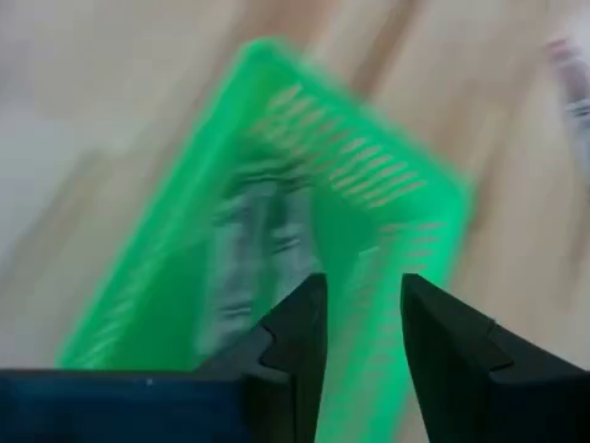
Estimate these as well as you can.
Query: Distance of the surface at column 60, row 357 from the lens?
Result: 162 mm
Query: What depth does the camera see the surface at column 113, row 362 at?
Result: 164 mm
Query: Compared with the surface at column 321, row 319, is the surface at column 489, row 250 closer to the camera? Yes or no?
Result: no
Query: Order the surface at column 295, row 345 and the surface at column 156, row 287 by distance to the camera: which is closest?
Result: the surface at column 295, row 345
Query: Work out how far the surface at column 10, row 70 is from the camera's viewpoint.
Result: 167 mm
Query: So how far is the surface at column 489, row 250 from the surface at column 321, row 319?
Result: 202 mm
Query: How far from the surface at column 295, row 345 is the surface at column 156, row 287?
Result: 121 mm
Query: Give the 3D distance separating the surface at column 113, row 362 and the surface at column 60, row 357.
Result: 20 mm
